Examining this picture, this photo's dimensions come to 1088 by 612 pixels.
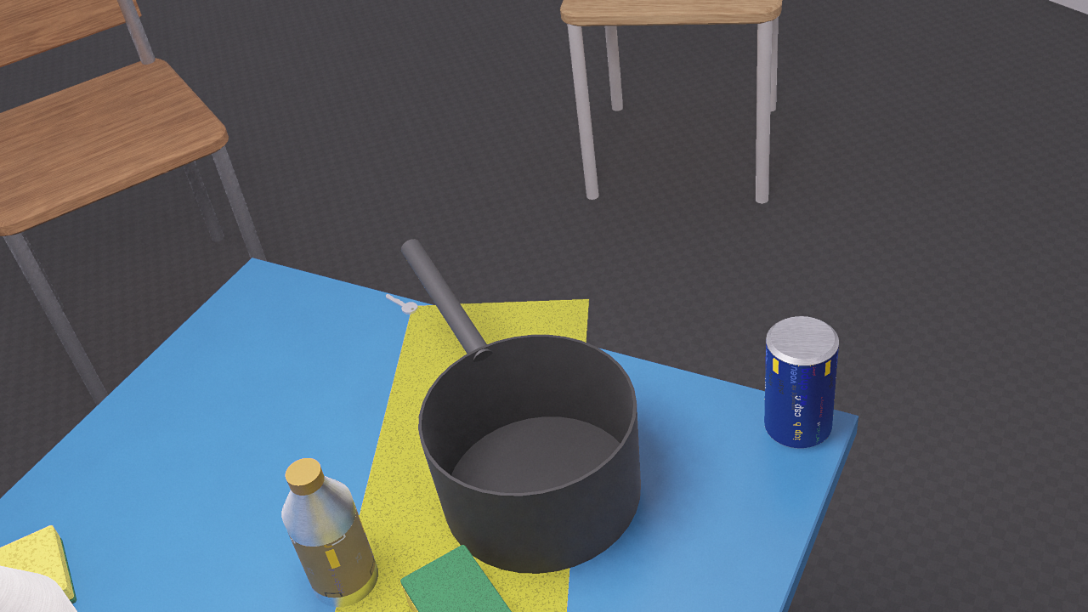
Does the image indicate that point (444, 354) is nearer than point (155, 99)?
Yes

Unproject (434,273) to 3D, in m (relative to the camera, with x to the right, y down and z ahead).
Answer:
(-0.113, -0.034, 1.128)

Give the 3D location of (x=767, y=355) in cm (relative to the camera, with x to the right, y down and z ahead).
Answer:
(20.9, 4.7, 102.2)

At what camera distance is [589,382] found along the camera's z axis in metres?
1.080

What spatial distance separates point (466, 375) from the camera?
1066mm

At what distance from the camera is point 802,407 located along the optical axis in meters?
1.026

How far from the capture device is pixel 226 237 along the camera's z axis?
254.2cm

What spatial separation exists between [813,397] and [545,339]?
259mm

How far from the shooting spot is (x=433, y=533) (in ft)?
3.424

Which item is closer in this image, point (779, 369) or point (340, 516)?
point (340, 516)

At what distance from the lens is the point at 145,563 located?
1057mm

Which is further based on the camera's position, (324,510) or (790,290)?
(790,290)

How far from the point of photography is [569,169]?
2588mm

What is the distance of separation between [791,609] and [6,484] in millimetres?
1426

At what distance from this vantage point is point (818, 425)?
1.046 m

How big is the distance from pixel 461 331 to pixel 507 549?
224mm

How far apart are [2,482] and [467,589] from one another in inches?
56.55
